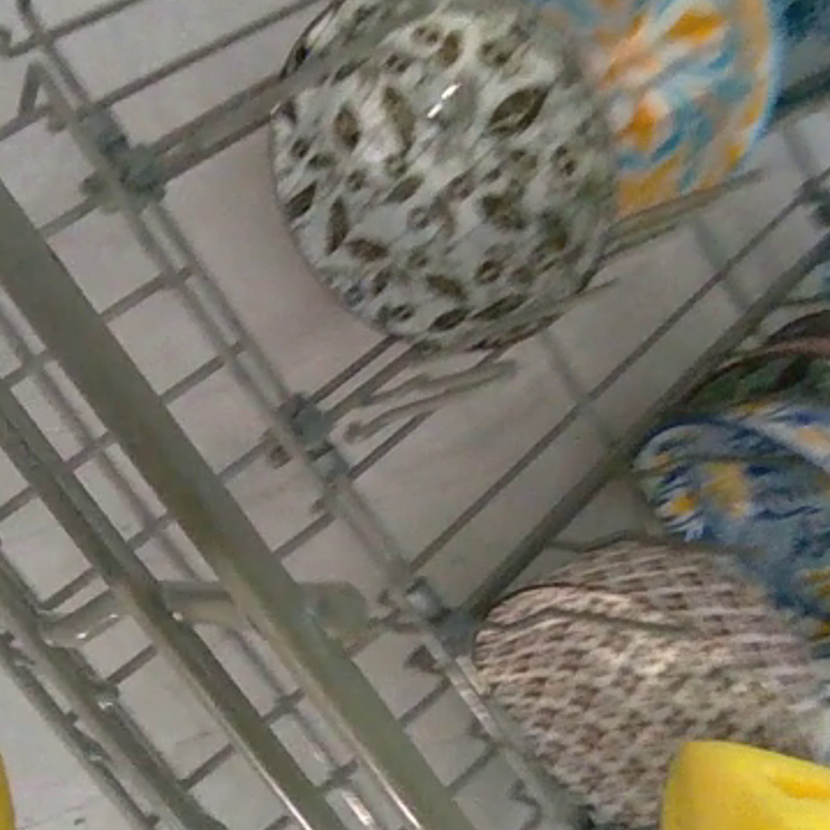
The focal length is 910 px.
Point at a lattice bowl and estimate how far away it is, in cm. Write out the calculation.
Location: (643, 667)
Edges: (523, 734), (782, 612)
Span in the image = sqrt((782 - 523)^2 + (734 - 612)^2) = 286 px
Real span: about 9.7 cm
Distance = focal length * real span / span in the image = 910 * 9.7 / 286 = 30.9 cm
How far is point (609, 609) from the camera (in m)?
0.291
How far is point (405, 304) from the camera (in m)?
0.322
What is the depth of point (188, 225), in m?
0.334
